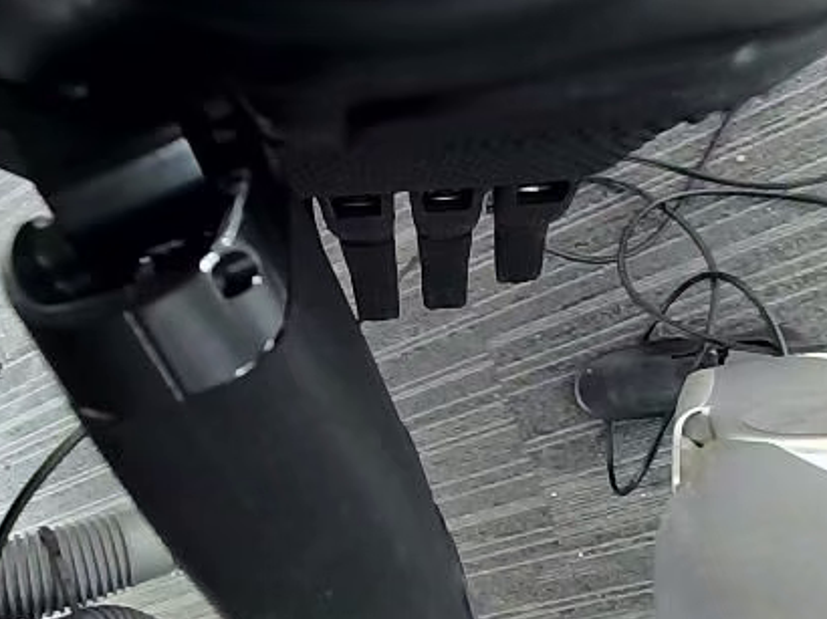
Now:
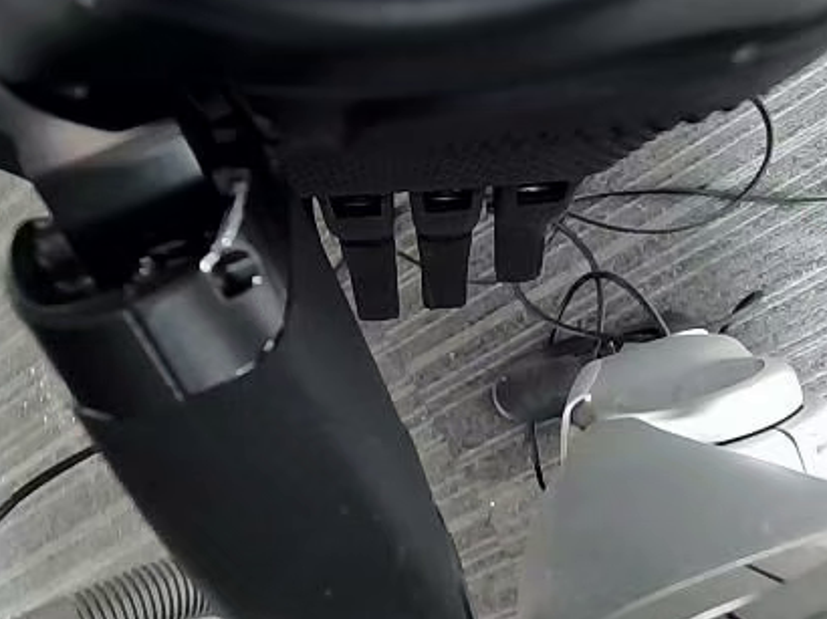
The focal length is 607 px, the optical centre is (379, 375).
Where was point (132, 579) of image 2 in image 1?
hidden
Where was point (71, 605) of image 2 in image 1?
hidden
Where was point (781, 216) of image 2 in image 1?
out of view
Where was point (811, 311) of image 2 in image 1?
out of view
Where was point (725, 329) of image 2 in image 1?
out of view
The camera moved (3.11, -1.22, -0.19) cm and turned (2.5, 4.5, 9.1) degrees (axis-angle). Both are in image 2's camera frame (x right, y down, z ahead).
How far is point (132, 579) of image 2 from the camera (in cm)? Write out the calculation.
Same point in image 1: hidden, so can't triangulate
Depth ≈ 33.6 cm
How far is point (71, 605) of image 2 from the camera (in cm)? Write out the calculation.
Same point in image 1: hidden, so can't triangulate
Depth ≈ 32.0 cm
